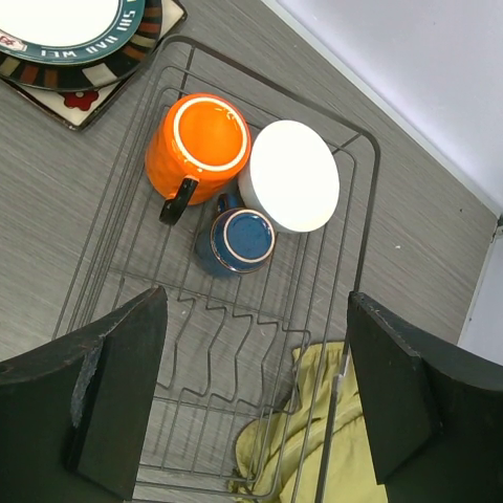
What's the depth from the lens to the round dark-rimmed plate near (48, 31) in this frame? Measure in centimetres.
Along the camera's viewing axis, the round dark-rimmed plate near (48, 31) is 40.5 centimetres out.

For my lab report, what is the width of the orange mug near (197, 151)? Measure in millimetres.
The orange mug near (197, 151) has a width of 78 millimetres.

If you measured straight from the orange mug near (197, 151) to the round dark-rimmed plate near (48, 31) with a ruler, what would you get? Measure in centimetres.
The real-world distance between the orange mug near (197, 151) and the round dark-rimmed plate near (48, 31) is approximately 20.8 centimetres.

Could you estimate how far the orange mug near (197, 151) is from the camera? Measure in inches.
The orange mug near (197, 151) is at a depth of 14.2 inches.

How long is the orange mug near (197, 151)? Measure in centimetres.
In real life, the orange mug near (197, 151) is about 11.2 centimetres long.

